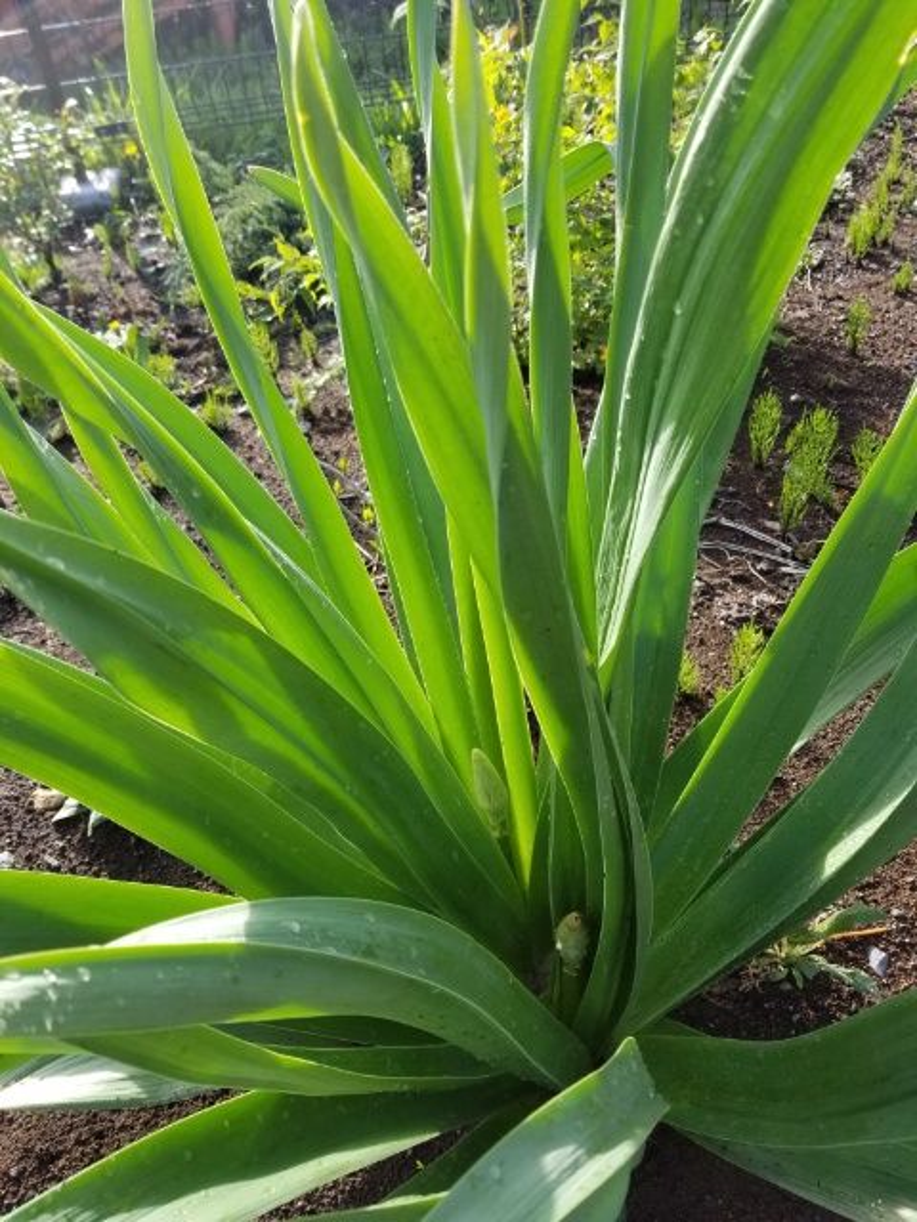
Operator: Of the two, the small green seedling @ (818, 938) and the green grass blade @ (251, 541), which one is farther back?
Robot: The small green seedling
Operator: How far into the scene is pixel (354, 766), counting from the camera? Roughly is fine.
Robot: Approx. 84 cm
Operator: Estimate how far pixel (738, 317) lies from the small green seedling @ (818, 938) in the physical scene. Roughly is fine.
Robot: Approx. 44 cm
